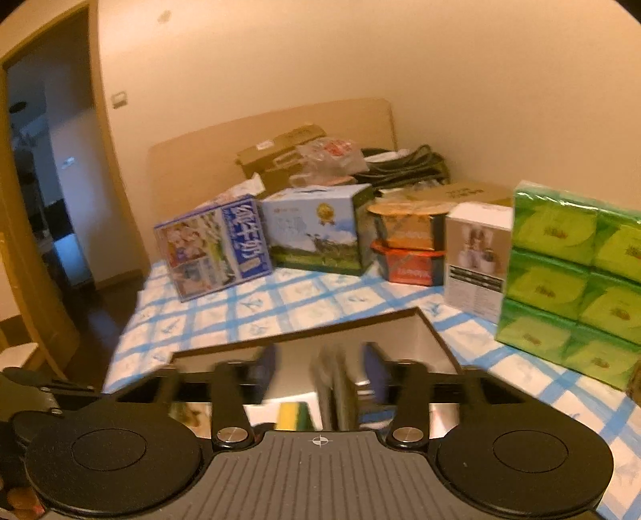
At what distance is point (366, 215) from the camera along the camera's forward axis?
0.713 metres

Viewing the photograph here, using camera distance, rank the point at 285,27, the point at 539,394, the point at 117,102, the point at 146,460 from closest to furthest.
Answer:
1. the point at 146,460
2. the point at 539,394
3. the point at 117,102
4. the point at 285,27

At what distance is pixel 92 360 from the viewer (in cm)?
146.7

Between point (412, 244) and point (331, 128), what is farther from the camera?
point (331, 128)

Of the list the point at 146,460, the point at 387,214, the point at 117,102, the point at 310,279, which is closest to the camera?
the point at 146,460

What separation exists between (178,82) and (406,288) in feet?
4.904

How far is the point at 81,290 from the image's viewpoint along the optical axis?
2400 millimetres

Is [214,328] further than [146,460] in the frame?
Yes

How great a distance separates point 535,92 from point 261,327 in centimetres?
110.9

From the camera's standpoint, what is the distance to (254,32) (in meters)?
1.188

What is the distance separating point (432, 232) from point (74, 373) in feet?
6.765

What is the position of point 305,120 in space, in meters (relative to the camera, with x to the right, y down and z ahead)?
(-0.080, -0.823, 1.423)

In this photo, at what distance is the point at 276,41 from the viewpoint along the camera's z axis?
1243mm

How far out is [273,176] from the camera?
1.198 metres

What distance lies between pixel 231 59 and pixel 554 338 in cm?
172.7

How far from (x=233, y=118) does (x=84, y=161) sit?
1.871 metres

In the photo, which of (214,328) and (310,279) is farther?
(310,279)

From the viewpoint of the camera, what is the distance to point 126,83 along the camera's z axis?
3.565 ft

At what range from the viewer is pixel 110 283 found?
248.5cm

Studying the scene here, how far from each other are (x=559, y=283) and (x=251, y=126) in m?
1.450

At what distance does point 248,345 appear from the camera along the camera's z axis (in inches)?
14.78

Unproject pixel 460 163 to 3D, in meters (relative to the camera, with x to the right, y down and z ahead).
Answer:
(0.631, -0.510, 1.179)

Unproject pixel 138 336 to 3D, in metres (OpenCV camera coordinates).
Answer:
(-0.457, 0.151, 0.641)
